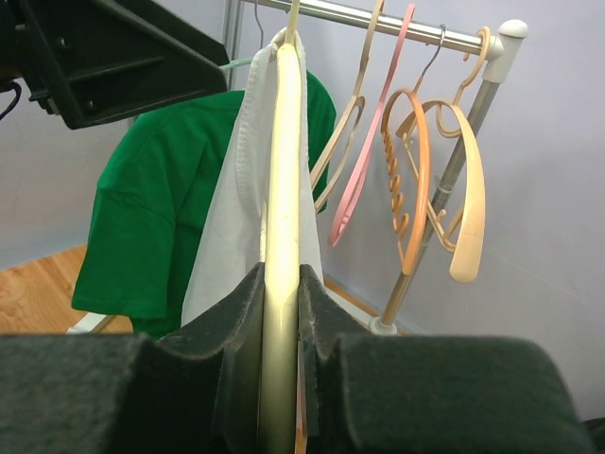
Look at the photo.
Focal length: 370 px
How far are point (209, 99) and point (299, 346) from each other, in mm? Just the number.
379
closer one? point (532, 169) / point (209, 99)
point (209, 99)
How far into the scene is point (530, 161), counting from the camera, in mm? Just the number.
573
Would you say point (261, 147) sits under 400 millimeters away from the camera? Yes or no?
yes
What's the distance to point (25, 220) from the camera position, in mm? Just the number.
734
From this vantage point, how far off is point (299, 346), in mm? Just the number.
112
